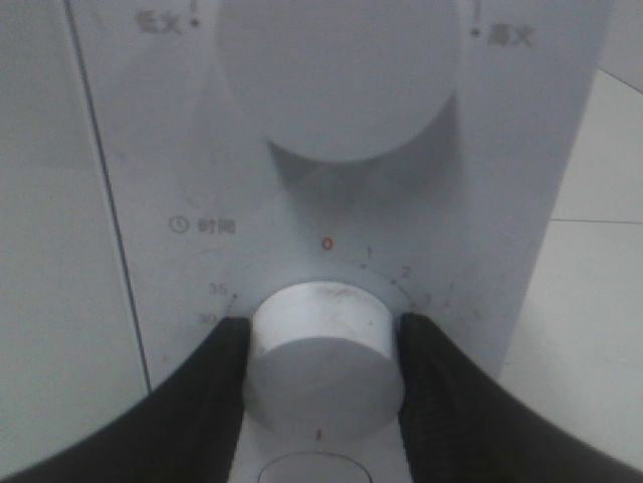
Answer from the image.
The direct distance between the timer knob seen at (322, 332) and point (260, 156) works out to 3.8cm.
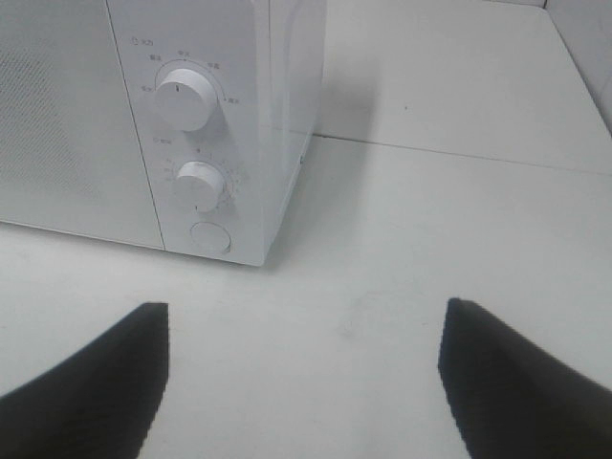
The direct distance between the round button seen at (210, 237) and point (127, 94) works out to 13.7cm.
